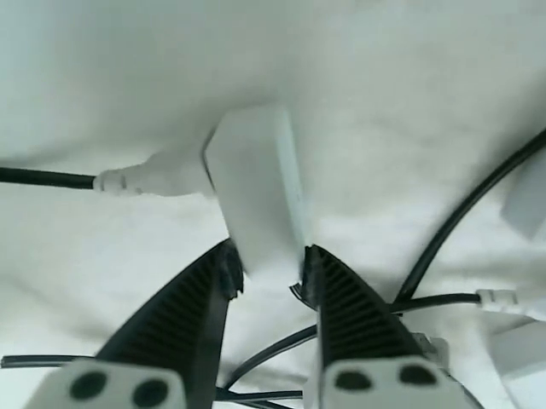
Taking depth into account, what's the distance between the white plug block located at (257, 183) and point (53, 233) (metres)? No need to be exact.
0.08 meters
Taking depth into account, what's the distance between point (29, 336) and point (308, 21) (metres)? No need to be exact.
0.17 meters
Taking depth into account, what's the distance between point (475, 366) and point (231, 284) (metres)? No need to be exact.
0.12 meters
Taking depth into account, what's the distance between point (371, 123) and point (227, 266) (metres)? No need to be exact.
0.06 meters
